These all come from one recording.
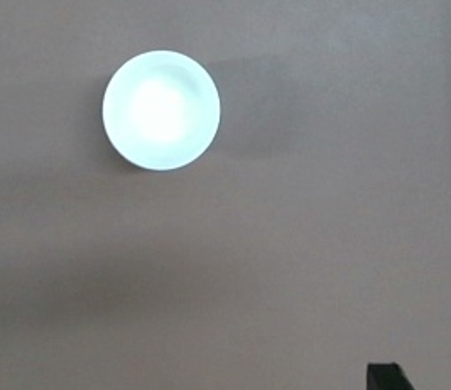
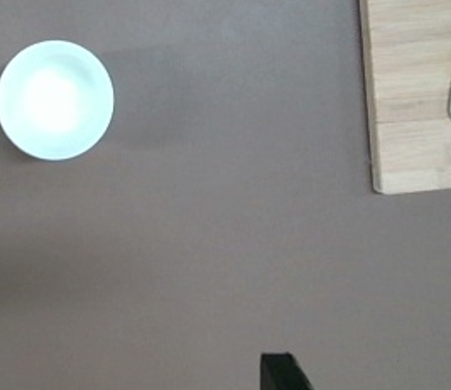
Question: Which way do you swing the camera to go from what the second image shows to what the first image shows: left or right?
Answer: left

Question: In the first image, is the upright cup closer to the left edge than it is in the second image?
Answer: no

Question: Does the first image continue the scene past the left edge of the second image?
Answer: yes

